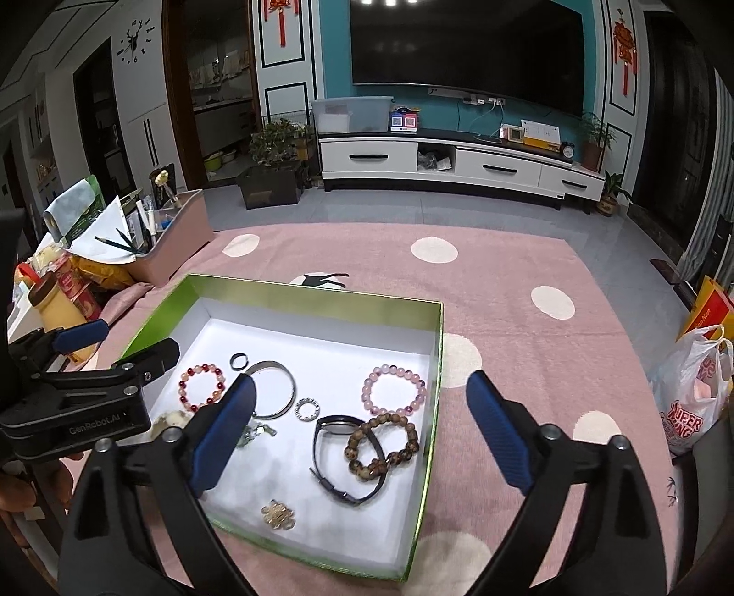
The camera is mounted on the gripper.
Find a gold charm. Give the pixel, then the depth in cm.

(279, 514), 15 centimetres

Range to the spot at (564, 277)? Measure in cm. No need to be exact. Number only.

36

